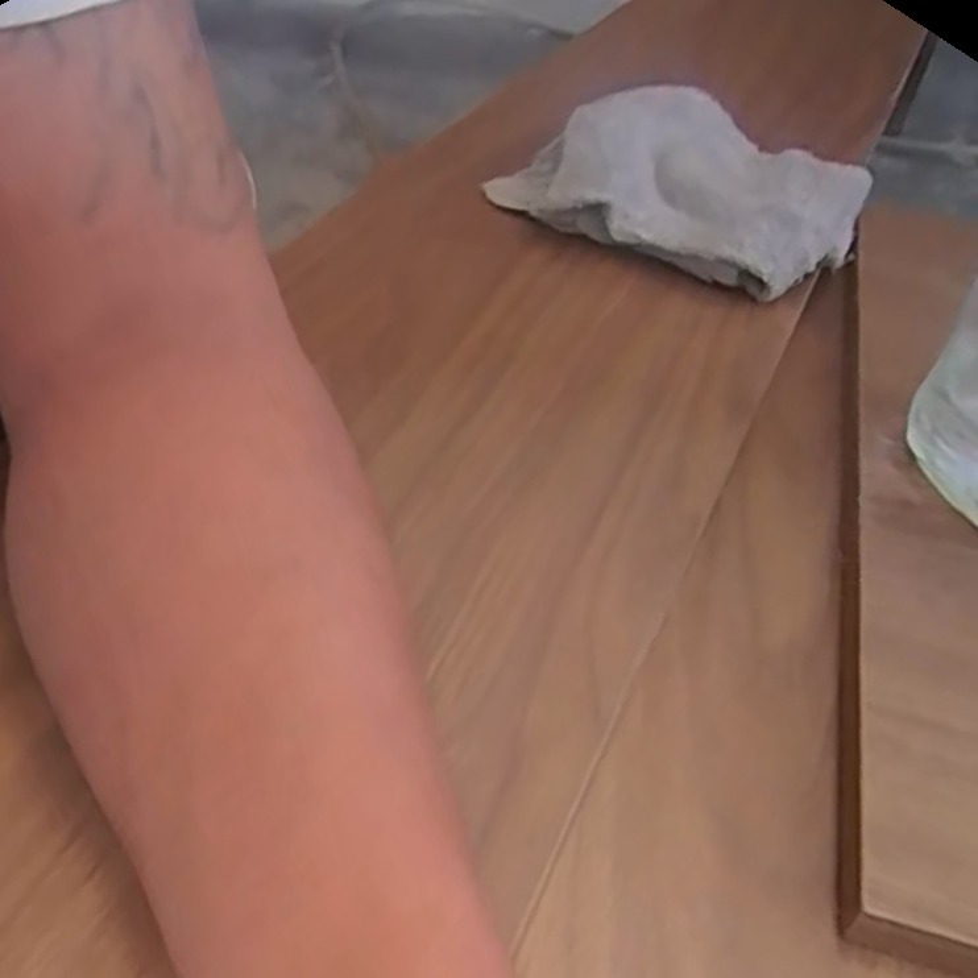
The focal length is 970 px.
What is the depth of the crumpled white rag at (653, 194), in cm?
49.6
